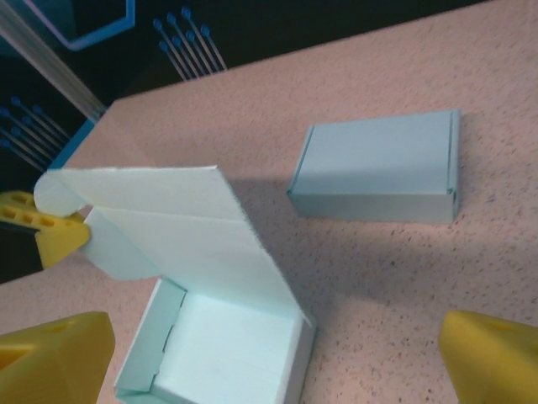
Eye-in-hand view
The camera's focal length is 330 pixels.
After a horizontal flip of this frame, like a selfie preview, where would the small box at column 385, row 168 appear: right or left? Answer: Left
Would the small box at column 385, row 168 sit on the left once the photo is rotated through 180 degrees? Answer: Yes
